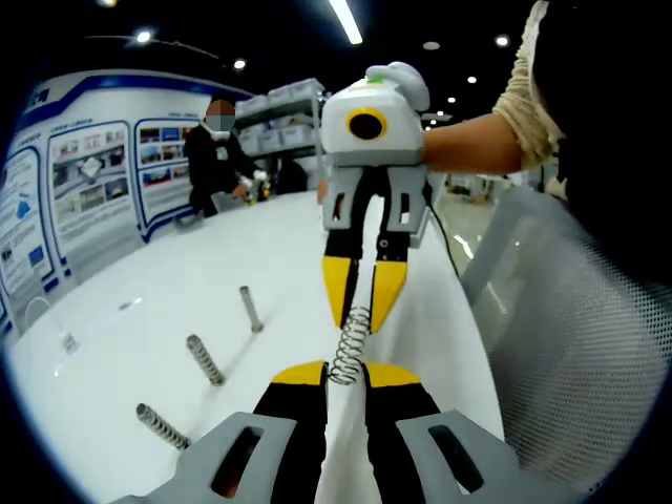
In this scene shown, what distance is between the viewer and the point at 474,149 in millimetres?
229

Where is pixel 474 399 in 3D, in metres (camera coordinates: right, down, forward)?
(0.110, 0.116, 0.130)

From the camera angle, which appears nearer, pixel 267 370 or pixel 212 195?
pixel 267 370

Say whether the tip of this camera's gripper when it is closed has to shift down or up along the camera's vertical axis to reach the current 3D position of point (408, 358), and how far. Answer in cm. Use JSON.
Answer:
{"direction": "down", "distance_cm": 3.7}

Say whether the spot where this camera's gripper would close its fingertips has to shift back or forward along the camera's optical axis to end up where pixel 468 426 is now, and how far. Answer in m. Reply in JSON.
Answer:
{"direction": "back", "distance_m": 0.072}

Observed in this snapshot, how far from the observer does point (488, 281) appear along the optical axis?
0.255 m

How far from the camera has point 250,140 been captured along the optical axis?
2338 mm

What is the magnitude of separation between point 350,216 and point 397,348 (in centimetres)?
13.7

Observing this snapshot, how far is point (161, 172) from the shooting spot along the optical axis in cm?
159.3

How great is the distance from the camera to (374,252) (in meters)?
0.434

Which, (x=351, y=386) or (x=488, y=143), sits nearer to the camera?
(x=351, y=386)

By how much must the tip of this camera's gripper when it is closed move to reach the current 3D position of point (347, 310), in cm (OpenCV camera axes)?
(0.1, -2.4, 2.8)

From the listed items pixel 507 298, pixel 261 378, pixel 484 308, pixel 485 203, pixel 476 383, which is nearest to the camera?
pixel 476 383

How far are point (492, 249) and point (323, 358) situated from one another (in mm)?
260

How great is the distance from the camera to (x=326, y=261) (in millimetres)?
150

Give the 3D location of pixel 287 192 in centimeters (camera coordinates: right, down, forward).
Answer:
(-56.5, -69.2, 228.4)

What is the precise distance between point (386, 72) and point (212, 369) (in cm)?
28.5

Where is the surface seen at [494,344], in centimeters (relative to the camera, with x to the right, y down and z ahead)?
(17.7, 10.1, 19.6)

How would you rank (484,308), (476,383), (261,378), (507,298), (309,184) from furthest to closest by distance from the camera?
(309,184) > (484,308) > (507,298) > (261,378) > (476,383)

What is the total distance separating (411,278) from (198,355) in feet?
0.966

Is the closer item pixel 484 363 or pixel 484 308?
pixel 484 363

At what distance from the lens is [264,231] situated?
677mm

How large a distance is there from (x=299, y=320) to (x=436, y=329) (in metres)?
0.158

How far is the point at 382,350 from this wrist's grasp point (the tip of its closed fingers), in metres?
0.101

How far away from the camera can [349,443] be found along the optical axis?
11.7 centimetres

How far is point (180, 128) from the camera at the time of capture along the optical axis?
168.4 cm

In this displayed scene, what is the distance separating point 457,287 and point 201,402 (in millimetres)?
342
